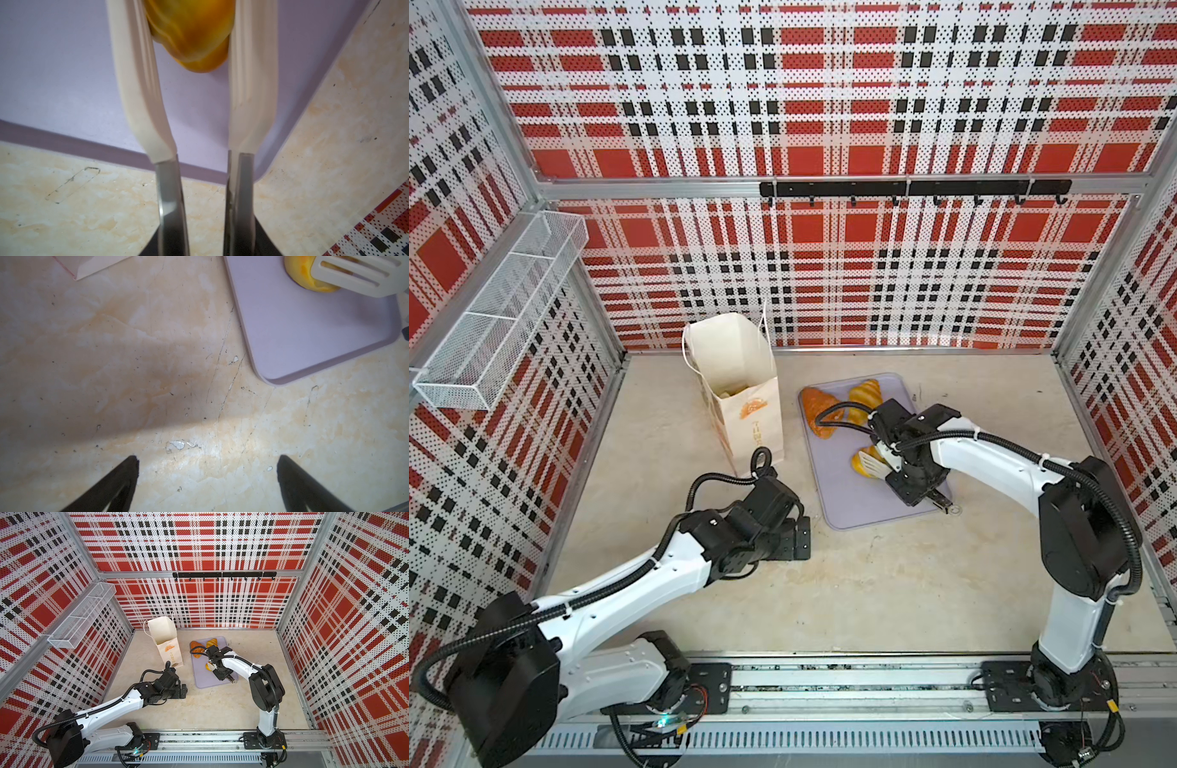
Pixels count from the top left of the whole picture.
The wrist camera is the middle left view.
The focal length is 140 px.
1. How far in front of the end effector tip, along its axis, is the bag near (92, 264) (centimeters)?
About 12 cm.
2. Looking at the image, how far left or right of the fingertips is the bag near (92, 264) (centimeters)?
11 cm left.
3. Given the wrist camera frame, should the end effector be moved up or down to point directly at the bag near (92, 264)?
Up.
